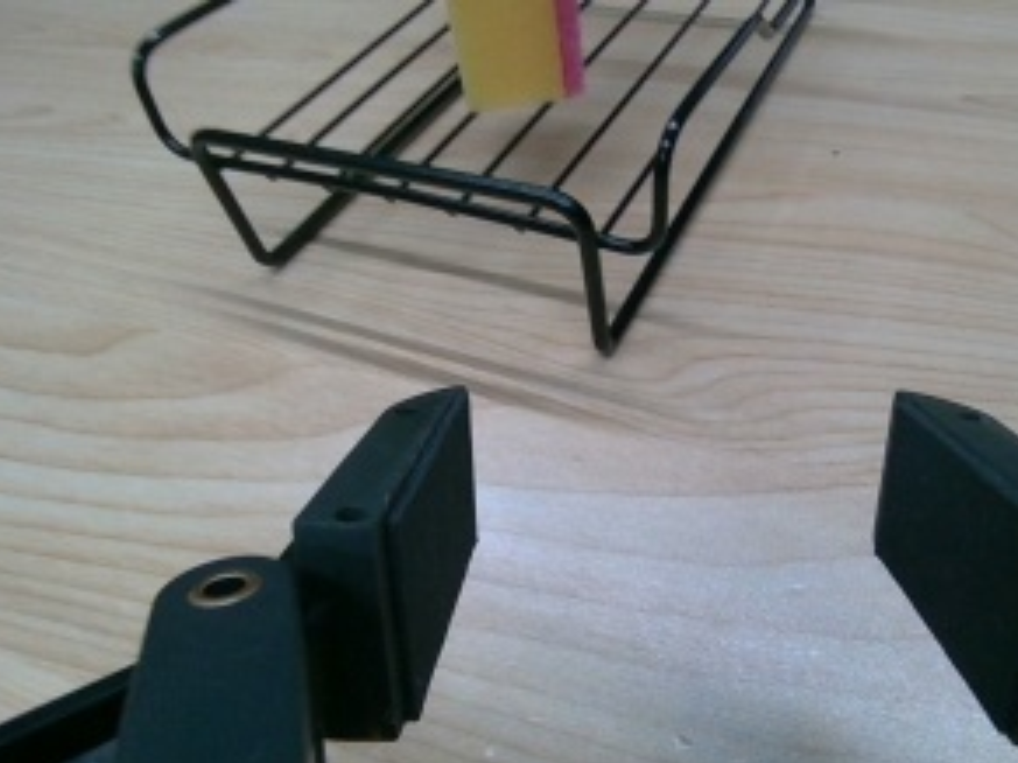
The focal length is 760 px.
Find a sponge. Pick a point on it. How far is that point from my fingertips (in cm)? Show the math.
Where the fingertips would meet: pixel (674, 464), depth ≈ 11.2 cm
Sponge: pixel (519, 61), depth ≈ 18.6 cm
Forward = object depth - fingertip depth = 18.6 - 11.2 = 7.4 cm
Right of the fingertips ≈ -3.2 cm
Down from the fingertips ≈ -9.4 cm
Straight-line distance = √(forward² + right² + down²) = √(7.4² + (-3.2)² + (-9.4)²) = 12.4 cm
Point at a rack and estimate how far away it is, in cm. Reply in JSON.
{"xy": [397, 166], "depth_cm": 16.2}
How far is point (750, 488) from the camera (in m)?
0.158
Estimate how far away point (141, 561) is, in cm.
16.1
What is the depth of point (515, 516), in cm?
15.9
